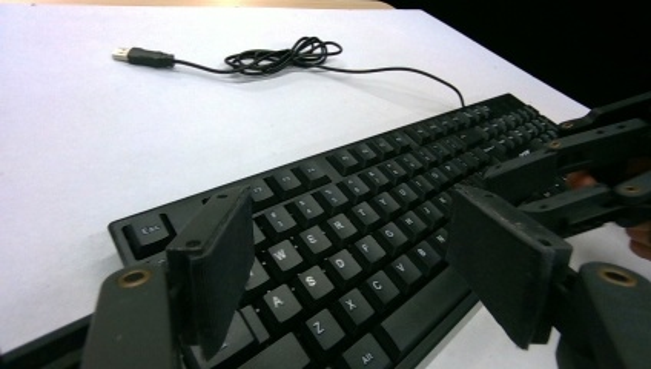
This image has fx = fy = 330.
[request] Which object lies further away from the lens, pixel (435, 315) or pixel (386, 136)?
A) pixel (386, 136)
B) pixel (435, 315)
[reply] A
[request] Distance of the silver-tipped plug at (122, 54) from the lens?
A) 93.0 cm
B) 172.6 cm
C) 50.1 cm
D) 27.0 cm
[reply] D
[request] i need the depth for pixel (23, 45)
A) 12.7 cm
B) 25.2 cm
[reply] B
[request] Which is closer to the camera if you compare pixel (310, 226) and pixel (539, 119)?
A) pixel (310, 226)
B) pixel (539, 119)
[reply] A
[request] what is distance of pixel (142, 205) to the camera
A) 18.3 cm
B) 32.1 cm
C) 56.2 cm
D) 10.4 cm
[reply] A
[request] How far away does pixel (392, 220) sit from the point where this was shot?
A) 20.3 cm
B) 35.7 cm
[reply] A
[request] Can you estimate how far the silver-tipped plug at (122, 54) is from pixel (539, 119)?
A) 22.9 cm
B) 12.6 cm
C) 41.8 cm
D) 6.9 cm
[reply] C
